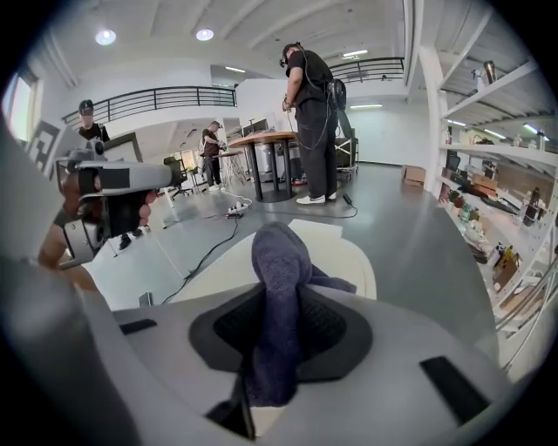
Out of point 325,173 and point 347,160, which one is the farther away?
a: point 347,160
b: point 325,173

a: point 347,160

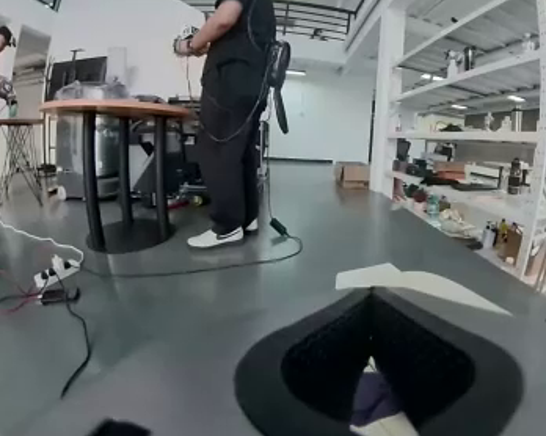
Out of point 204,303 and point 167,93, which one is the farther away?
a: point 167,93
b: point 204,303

a: point 167,93

